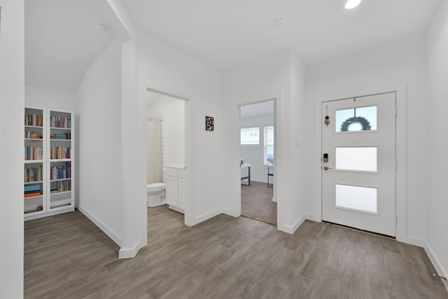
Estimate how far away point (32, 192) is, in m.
3.220
